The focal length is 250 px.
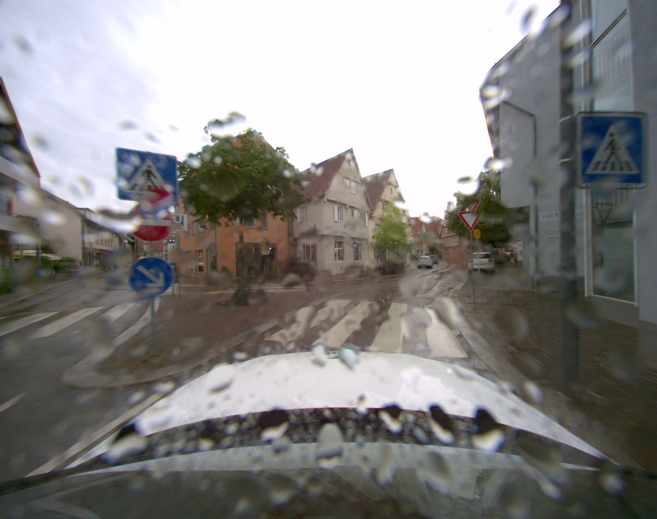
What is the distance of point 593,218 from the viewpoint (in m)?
5.99

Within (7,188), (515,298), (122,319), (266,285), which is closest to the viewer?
(122,319)

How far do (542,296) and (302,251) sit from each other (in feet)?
59.5

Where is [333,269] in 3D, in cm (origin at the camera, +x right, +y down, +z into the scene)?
(6, 95, 2155)

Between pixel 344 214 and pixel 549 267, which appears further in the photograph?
pixel 344 214

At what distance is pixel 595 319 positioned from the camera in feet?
18.1

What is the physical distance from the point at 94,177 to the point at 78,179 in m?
0.17

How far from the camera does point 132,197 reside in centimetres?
364

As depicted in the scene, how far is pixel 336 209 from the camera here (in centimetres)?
2158

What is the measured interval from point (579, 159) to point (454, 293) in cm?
808

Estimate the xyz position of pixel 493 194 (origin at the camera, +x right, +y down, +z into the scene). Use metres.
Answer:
(5.51, -2.16, 8.43)

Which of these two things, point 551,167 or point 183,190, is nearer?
point 551,167

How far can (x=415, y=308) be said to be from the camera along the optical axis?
24.9 ft

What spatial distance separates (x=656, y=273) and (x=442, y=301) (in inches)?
212

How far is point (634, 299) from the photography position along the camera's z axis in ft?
12.5

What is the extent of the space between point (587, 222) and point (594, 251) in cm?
72

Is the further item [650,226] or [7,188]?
[7,188]

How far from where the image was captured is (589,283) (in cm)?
604

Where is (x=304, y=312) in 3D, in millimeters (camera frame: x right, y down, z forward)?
(-844, 1561, 7145)

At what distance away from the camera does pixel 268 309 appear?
7.25m

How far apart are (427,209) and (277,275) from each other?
51.6 ft

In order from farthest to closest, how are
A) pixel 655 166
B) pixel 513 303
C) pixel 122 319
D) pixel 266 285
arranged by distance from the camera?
pixel 266 285 → pixel 513 303 → pixel 122 319 → pixel 655 166

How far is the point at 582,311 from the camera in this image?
6186mm
